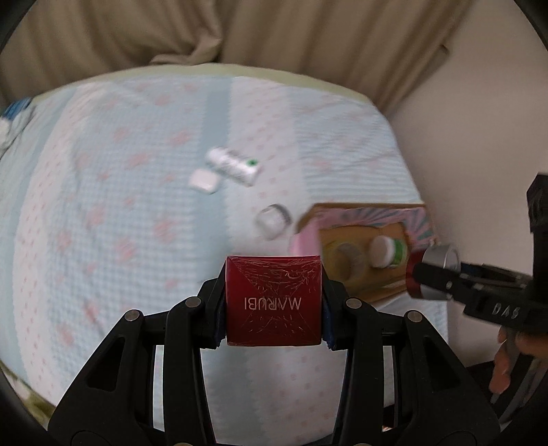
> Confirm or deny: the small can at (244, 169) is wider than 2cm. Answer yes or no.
yes
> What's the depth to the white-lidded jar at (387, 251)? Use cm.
about 37.0cm
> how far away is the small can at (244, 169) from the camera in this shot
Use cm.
about 39.1cm
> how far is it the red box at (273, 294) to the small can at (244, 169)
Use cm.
about 33.3cm
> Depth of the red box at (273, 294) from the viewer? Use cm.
about 8.3cm
